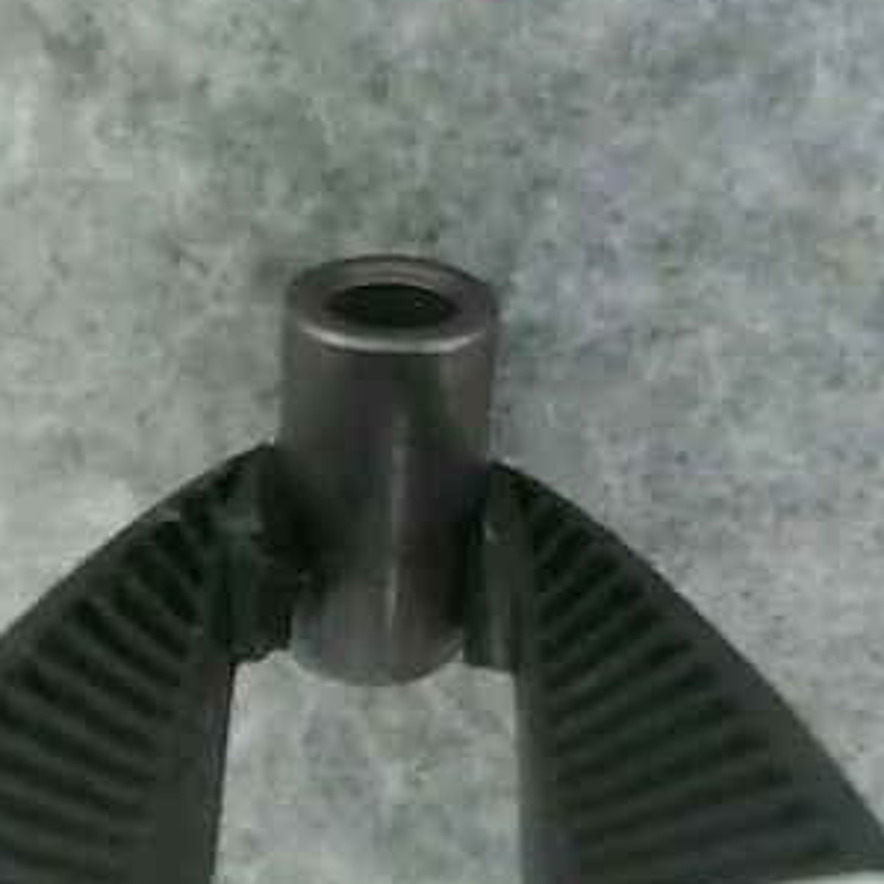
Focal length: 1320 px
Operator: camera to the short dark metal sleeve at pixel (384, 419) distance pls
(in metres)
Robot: 0.112 m
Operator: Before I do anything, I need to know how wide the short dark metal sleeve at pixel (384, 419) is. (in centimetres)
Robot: 1.8 cm
